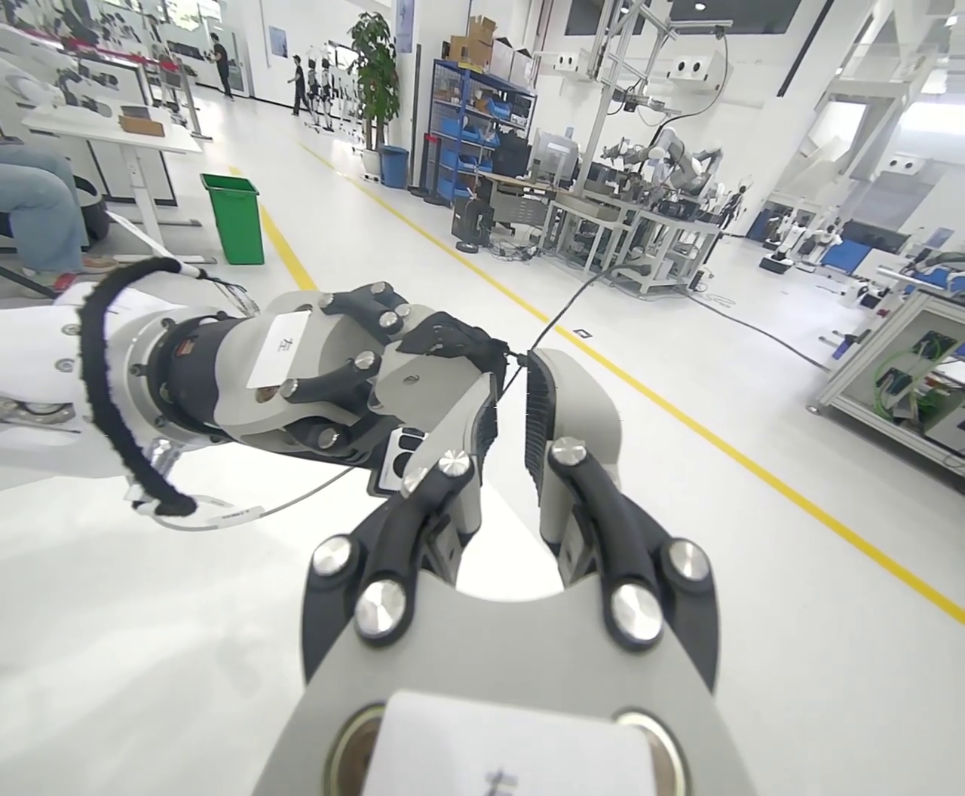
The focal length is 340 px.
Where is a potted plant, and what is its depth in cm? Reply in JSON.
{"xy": [375, 53], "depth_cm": 441.1}
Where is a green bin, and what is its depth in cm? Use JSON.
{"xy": [232, 218], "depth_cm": 208.9}
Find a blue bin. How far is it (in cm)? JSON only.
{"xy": [393, 165], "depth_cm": 488.9}
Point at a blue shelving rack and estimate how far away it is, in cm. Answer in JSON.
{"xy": [484, 113], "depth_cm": 429.8}
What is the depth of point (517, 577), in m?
0.41
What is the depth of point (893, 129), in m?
4.04
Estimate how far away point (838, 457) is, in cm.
204.0
